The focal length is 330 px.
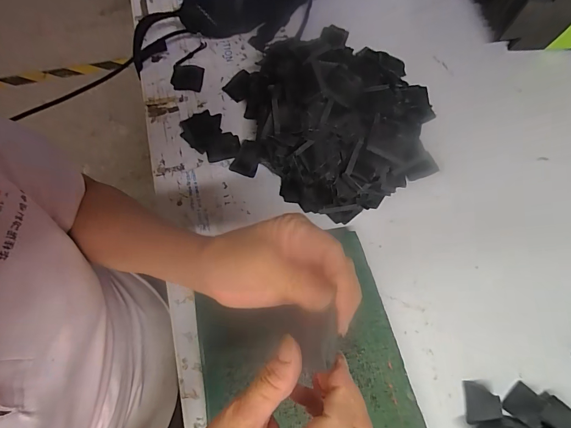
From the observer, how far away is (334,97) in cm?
43.9

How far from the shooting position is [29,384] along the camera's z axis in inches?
8.74

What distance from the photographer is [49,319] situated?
0.242 meters

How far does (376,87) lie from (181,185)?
1.027ft

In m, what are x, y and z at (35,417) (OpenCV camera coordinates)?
(-0.171, 0.139, 0.215)

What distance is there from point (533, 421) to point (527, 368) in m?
0.061

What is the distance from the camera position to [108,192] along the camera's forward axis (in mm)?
326

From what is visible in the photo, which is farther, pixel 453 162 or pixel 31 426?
pixel 453 162

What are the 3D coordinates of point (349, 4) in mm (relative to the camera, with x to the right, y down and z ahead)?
(123, -407, 670)

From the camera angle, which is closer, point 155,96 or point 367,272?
point 367,272

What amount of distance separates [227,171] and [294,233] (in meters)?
0.314

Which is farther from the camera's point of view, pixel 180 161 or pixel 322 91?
pixel 180 161

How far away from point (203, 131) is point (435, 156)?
0.370 m

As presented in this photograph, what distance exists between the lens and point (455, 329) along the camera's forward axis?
43.8cm

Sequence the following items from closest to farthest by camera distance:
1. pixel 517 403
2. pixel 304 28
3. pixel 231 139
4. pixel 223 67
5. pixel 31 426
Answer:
pixel 31 426 < pixel 517 403 < pixel 231 139 < pixel 223 67 < pixel 304 28

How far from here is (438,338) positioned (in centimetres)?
43.2

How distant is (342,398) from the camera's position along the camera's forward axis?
6.95 inches

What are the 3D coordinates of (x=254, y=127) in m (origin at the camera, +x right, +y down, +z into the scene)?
(-0.051, -0.140, 0.542)

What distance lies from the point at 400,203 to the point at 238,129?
0.276m

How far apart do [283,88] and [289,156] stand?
3.66 inches

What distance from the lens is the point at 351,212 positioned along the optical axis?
1.568 feet

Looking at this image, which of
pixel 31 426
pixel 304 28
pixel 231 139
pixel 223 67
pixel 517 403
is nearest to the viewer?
pixel 31 426

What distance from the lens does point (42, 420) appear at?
21.7 cm
